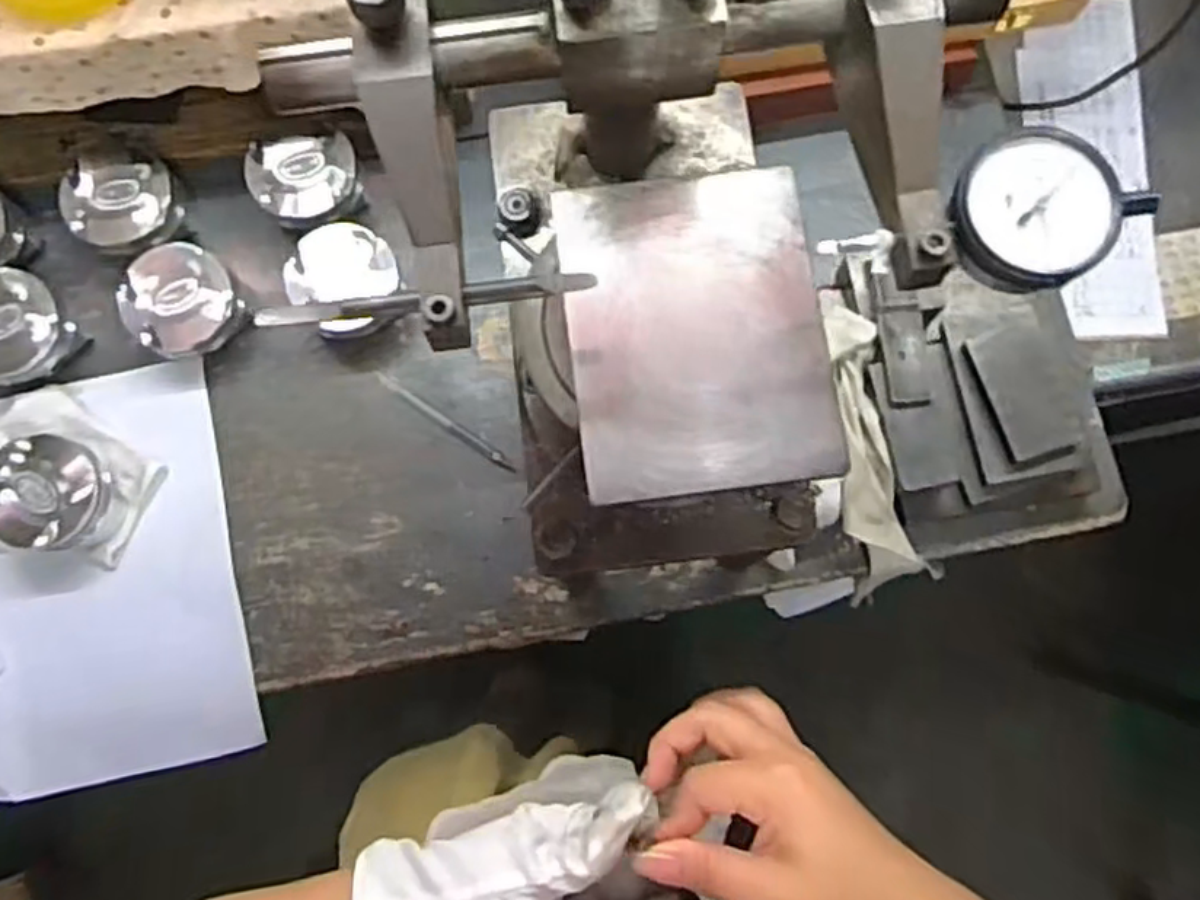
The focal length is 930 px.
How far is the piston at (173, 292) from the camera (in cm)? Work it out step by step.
Edge pixels: (115, 302), (245, 302)
True size across the view: about 9.5 cm
Size in the image = 245 - 115 = 130 px
Depth = focal length * true size / size in the image = 930 * 9.5 / 130 = 68.0 cm
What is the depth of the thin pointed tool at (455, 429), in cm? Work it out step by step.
Edge pixels: (376, 374), (518, 471)
True size across the view: about 12.9 cm
Size in the image = sqrt((518 - 376)^2 + (471 - 374)^2) = 172 px
Depth = focal length * true size / size in the image = 930 * 12.9 / 172 = 69.8 cm
